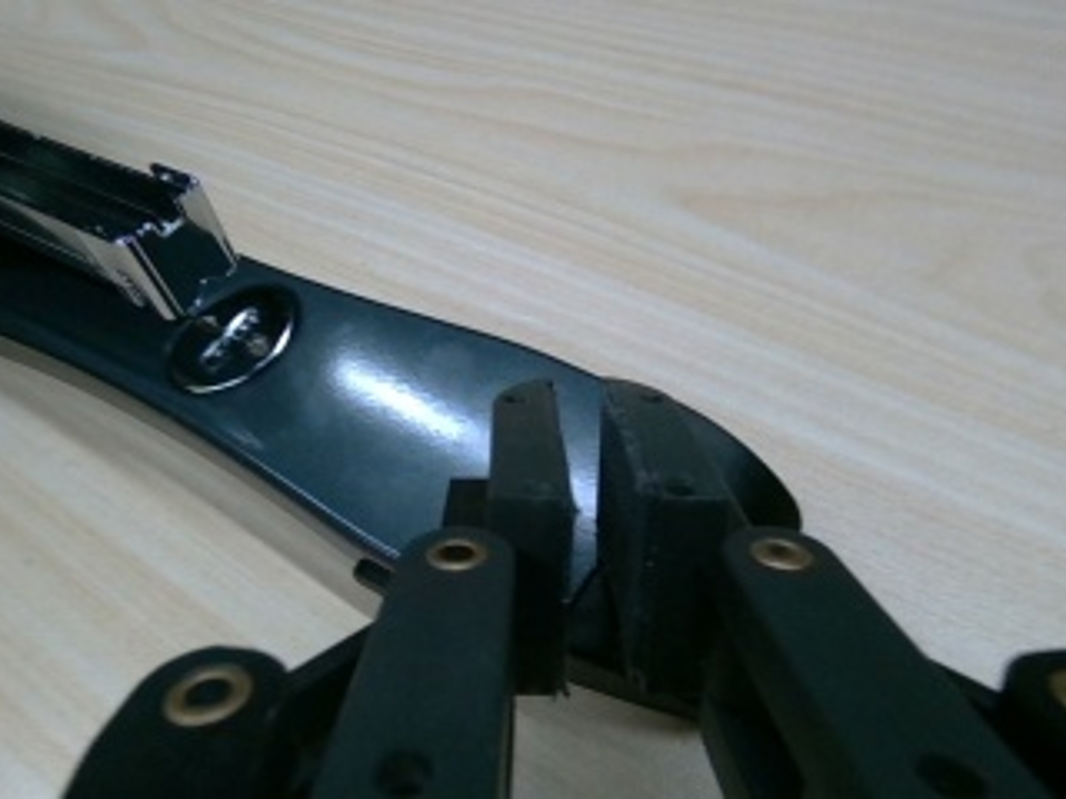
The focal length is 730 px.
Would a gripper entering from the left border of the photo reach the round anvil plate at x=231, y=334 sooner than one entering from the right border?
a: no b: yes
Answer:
b
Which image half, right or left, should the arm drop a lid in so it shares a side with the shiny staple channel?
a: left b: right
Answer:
a
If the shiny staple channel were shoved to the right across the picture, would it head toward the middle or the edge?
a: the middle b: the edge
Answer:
a
